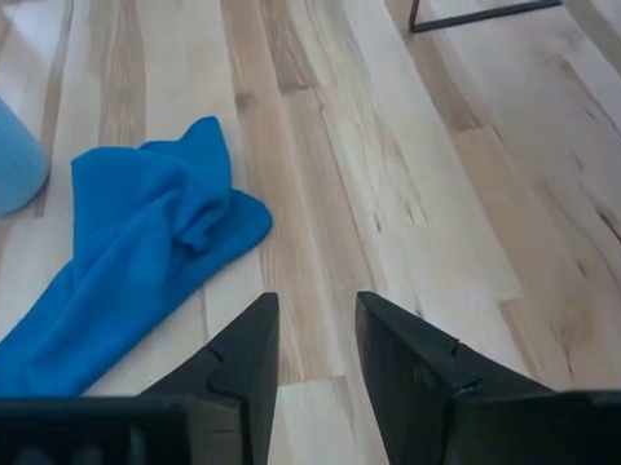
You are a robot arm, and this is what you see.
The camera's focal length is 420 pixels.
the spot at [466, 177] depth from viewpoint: 0.349 metres
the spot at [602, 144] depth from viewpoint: 0.361 metres
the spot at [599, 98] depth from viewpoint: 0.385 metres
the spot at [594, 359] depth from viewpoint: 0.278 metres
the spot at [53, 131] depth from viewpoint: 0.392 metres
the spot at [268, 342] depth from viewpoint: 0.078 metres
